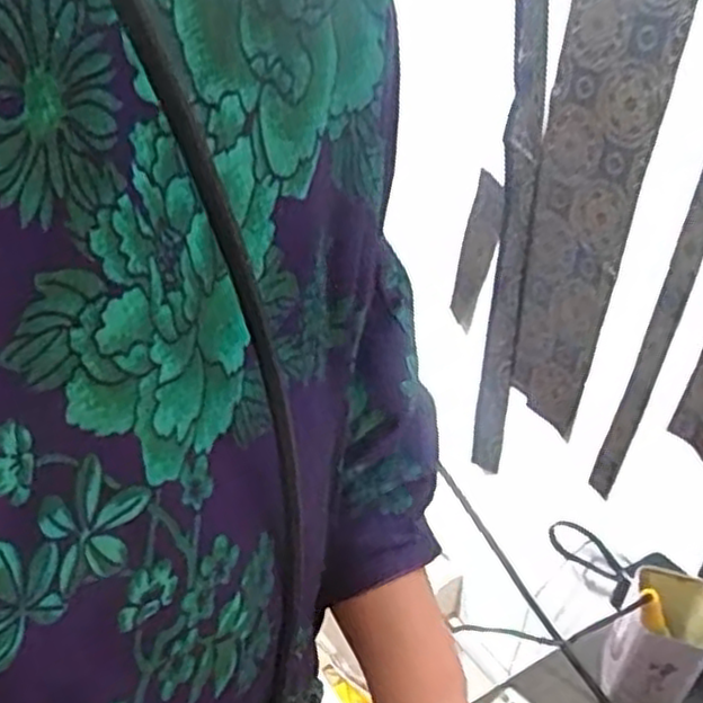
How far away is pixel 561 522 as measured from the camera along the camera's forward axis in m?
0.85

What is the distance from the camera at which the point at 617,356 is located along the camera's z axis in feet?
2.56

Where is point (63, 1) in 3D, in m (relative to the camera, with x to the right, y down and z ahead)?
(-0.059, -0.070, 0.171)

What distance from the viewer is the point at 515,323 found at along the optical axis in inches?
34.29

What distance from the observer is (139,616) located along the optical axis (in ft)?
0.67

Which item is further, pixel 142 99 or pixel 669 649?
pixel 669 649

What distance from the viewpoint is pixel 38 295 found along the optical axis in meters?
0.17

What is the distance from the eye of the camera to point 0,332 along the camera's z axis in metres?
0.17

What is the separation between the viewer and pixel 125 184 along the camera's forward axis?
0.18m

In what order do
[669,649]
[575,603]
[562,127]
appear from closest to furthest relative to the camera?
[669,649] < [562,127] < [575,603]

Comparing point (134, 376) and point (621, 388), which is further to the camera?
point (621, 388)

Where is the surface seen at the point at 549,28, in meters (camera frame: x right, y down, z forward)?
(0.166, -0.271, 0.754)

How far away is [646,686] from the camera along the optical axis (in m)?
0.64

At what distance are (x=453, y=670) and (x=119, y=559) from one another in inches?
10.08

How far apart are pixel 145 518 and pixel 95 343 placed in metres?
0.05

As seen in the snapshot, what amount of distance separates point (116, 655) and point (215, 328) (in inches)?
3.64

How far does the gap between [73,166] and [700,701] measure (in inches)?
28.55

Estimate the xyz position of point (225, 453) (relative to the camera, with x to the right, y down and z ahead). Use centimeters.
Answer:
(-3.5, 2.9, 22.0)

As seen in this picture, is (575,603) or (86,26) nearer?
(86,26)

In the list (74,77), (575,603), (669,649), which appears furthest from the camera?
(575,603)

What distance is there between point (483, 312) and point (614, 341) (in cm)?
16.6

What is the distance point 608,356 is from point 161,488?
0.66 metres

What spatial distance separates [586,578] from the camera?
87.1cm
